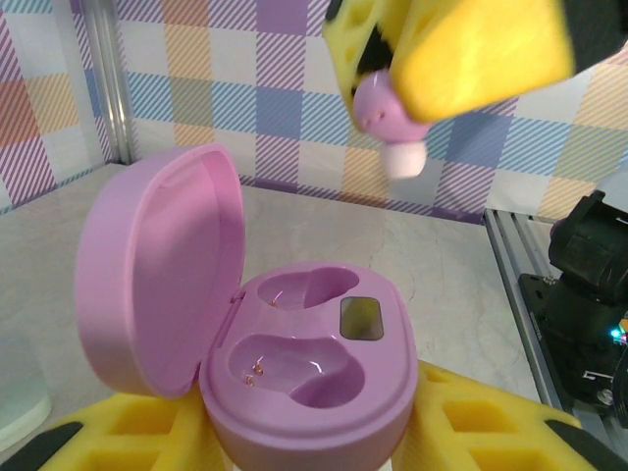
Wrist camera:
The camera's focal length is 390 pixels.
| camera-nearest of the surface at x=583, y=36 and the surface at x=543, y=186 | The surface at x=583, y=36 |
| the surface at x=65, y=319 range from camera | 39 cm |
| distance from camera to the surface at x=371, y=317 | 8 cm |
| depth of the surface at x=62, y=331 | 37 cm |
| the surface at x=395, y=343 observed depth | 7 cm |
